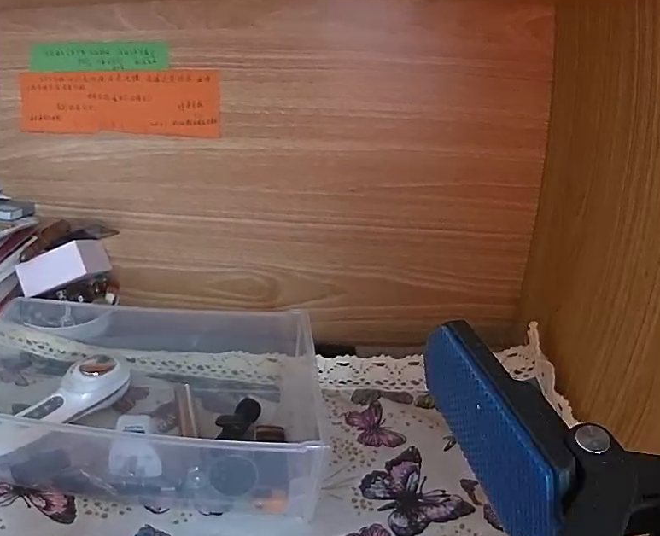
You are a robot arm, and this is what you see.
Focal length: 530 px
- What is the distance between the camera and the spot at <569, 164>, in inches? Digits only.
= 16.7
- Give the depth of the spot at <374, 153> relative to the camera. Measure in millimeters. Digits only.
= 476
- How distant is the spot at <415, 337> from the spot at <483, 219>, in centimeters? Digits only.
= 14.1
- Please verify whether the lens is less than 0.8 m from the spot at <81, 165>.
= Yes
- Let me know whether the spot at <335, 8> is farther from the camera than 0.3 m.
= Yes
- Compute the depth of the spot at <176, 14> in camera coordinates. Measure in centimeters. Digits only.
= 41.3
